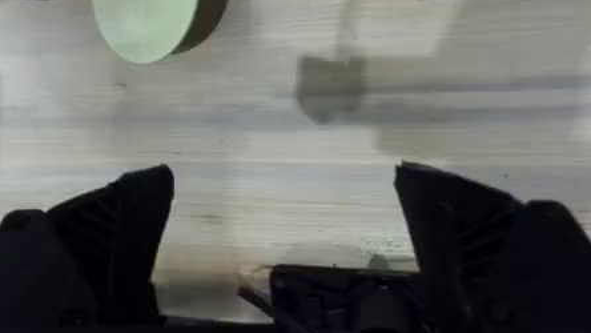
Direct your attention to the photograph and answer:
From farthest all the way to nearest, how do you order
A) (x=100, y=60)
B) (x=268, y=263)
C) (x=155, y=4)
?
(x=268, y=263), (x=100, y=60), (x=155, y=4)

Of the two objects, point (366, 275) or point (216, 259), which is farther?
point (216, 259)

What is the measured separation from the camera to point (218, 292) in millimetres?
470

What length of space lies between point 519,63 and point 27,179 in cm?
44.6

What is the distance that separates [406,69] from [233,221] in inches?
7.83

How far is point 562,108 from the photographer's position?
344 mm

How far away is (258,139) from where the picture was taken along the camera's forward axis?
40.2 centimetres

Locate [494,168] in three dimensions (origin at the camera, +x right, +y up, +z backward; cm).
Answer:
(14.9, -0.1, -37.0)

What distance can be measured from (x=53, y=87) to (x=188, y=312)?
0.820 ft

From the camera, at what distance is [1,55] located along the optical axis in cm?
42.6

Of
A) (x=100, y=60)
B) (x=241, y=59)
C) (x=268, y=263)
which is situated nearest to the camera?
(x=241, y=59)

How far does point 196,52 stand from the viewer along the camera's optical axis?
1.269 feet

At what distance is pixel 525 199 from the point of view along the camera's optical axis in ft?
1.225

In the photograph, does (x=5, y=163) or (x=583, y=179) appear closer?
(x=583, y=179)

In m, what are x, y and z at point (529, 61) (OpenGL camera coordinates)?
(0.161, 0.072, -0.338)

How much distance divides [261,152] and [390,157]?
10.5 centimetres

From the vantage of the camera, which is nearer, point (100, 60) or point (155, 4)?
point (155, 4)

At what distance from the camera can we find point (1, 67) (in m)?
0.430

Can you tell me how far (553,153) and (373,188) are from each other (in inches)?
5.20

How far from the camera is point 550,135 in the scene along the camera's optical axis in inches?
13.88

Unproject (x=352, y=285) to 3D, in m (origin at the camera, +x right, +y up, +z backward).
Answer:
(0.048, -0.102, -0.422)

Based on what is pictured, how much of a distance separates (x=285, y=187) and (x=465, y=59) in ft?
0.567

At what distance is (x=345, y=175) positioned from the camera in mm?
398
